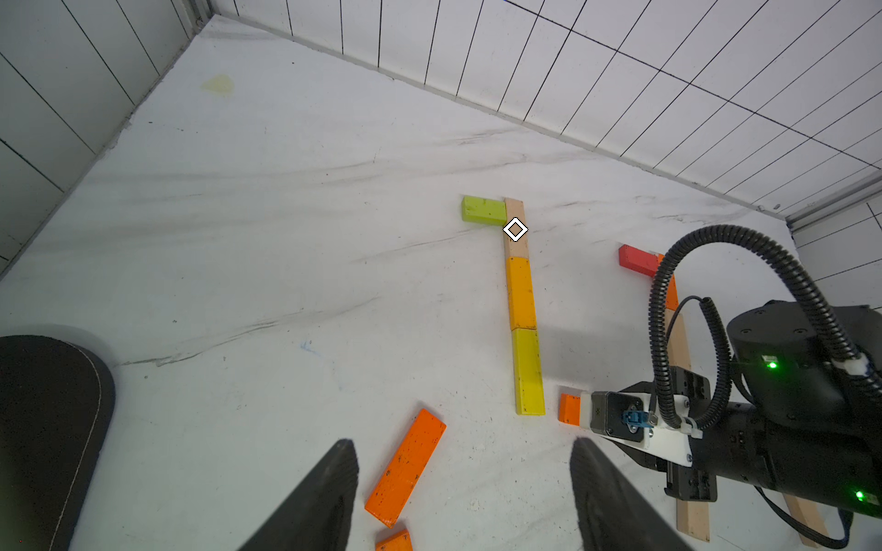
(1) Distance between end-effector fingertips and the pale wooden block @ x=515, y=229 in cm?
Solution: Approx. 35.0 centimeters.
